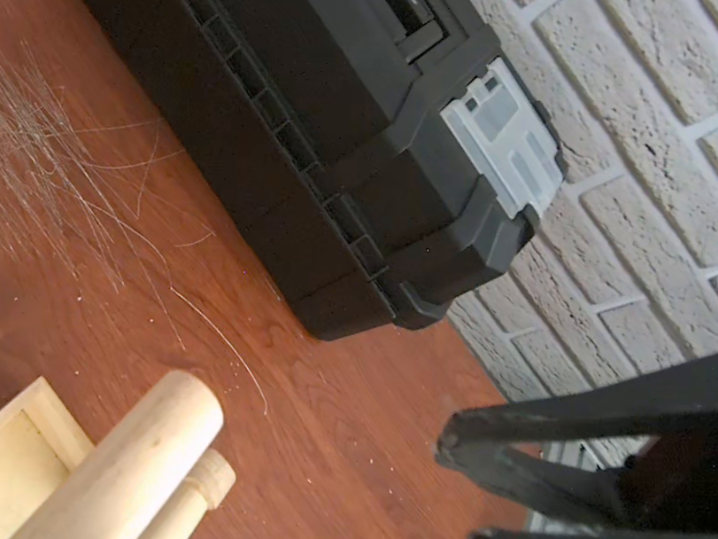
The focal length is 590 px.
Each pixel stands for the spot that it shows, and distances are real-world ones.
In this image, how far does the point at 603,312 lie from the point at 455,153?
1.045 feet

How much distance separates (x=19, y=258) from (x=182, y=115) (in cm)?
17.7

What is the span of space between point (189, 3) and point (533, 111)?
0.27m

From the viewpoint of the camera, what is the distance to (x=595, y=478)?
0.620ft

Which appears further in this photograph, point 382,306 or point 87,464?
point 382,306

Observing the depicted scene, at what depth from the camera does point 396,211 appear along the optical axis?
41.8 cm

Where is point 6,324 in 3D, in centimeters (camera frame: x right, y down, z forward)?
(-21.4, 3.3, 32.5)

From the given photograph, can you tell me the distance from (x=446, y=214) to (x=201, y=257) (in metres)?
0.18

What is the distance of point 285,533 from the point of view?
17.01 inches

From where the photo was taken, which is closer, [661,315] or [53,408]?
[53,408]

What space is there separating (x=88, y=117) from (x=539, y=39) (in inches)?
14.81

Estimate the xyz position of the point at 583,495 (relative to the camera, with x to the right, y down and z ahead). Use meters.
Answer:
(0.056, 0.056, 0.183)

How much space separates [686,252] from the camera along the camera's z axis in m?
0.60

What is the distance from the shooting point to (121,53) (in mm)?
458

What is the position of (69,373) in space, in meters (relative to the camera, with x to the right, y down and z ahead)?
(-0.182, 0.063, 0.346)

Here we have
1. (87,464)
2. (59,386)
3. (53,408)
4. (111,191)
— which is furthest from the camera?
(111,191)

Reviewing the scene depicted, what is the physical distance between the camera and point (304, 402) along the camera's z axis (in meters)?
0.49

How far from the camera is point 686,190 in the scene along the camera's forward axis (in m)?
0.57

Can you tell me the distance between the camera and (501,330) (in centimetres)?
71.6

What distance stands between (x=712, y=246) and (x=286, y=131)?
0.38 meters

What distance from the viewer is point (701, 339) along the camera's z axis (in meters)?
0.63

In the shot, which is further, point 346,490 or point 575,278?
point 575,278

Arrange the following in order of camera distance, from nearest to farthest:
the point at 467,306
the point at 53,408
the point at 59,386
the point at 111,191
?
the point at 53,408, the point at 59,386, the point at 111,191, the point at 467,306
